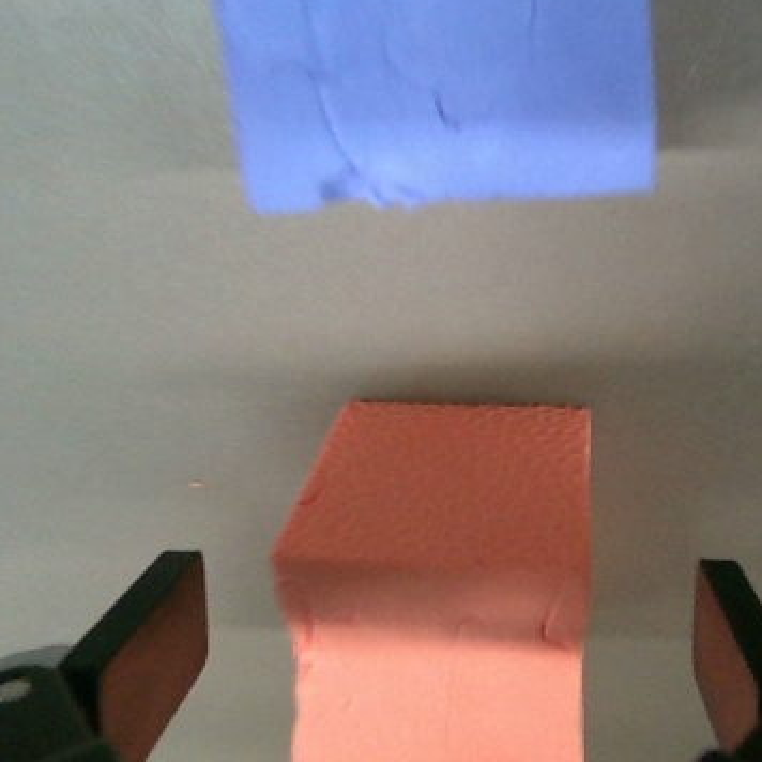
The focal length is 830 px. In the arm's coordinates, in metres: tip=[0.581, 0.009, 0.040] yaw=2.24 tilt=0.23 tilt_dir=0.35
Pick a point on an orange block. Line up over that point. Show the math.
Orange block: at (433, 559)
Where the gripper would land: (451, 605)
Error right in the picture ≈ 0.000 m
Error up in the picture ≈ 0.021 m
Picture right, in the arm's axes = (cos(yaw), sin(yaw)) = (cos(2.24), sin(2.24)) = (-0.620, 0.784)
Picture up, in the arm's axes = (-sin(yaw), cos(yaw)) = (-0.784, -0.620)
Move = error right · picture right + error up · picture up = 0.000 · (-0.620, 0.784) + 0.021 · (-0.784, -0.620) = (-0.016, -0.013) m
Target = tip + move = (0.581, 0.009) + (-0.016, -0.013) = (0.565, -0.004) m
Length of the move = √((-0.016)² + (-0.013)²) = 0.021 m
Lined up already (within 0.02 m)? 0.021 ≥ 0.02, so no
